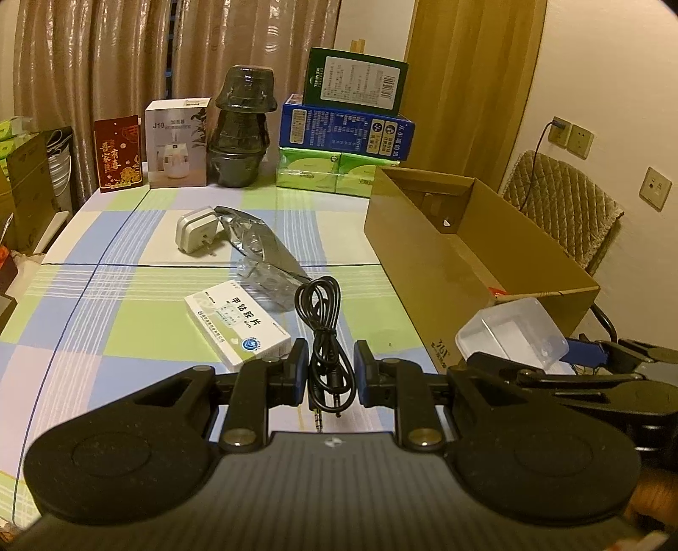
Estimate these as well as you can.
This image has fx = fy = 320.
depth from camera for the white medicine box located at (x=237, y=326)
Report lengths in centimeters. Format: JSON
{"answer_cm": 31.3}
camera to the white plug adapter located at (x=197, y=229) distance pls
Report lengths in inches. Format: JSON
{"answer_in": 16.1}
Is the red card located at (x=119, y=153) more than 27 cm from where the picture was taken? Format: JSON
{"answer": true}
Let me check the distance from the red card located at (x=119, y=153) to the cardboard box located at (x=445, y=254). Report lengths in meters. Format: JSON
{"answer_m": 0.626}
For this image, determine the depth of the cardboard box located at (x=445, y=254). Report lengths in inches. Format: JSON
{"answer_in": 12.2}
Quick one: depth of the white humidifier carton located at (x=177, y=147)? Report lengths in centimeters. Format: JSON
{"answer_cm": 54.8}
